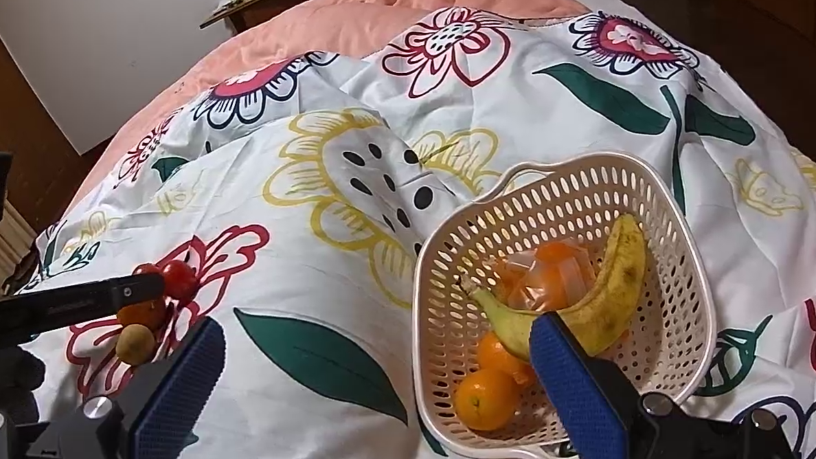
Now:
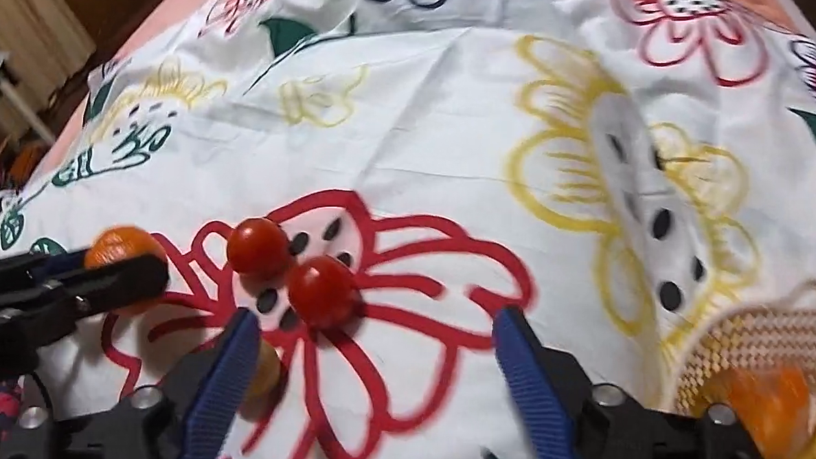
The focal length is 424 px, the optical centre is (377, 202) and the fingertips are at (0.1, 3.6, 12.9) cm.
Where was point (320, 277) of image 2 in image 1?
[170, 270]
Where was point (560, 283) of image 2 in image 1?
[285, 230]
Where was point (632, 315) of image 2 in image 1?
[349, 239]
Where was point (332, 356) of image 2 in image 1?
[183, 311]
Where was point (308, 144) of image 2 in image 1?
[173, 223]
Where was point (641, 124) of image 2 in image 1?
[396, 139]
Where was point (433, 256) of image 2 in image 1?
[225, 244]
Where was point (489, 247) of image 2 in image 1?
[249, 227]
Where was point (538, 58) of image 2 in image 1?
[299, 126]
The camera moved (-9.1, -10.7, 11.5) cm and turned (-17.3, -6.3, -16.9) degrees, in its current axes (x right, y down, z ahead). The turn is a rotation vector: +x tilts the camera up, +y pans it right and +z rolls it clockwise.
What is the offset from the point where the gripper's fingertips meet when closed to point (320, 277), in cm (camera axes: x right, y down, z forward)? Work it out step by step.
Match in image 1: (170, 270)
Lens distortion: noticeable, but triangulation still works here
Corrected for the turn = (170, 270) rotated by (17.3, 6.3, 16.9) degrees = (230, 88)
Parallax in y = 88 − 277 = -189 px
Pixels from centre = 88 − 202 = -114 px
Depth = (focal length × move down − pixels from centre × move ahead) ÷ parallax = (424 × (-10.7) − (-114) × 11.5) ÷ (-189) = (-4536.8 − (-1311)) ÷ (-189) = -3225.8 ÷ (-189) = 17.1 cm
Right of the camera = (x − centre x) × depth ÷ focal length = (320 − 377) × 17.1 ÷ 424 = -2.3 cm
Down from the camera = (y − centre y) × depth ÷ focal length = (277 − 202) × 17.1 ÷ 424 = 3.0 cm
Offset = (right, down, depth) − fingertips = (-2.3, 3.0, 17.1) − (0.1, 3.6, 12.9) = (-2.4, -0.6, 4.2) cm
Is that point where the fingertips would close? no
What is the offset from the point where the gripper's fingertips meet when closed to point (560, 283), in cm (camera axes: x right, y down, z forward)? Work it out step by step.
Match in image 1: (285, 230)
Lens distortion: too large to triangulate
Depth by eye ≈ 15.1 cm
Right of the camera ≈ 7.1 cm
Down from the camera ≈ 3.1 cm
Offset = (right, down, depth) − fingertips = (7.1, 3.1, 15.1) − (0.1, 3.6, 12.9) = (7.0, -0.5, 2.2) cm
Is that point where the fingertips would close? no
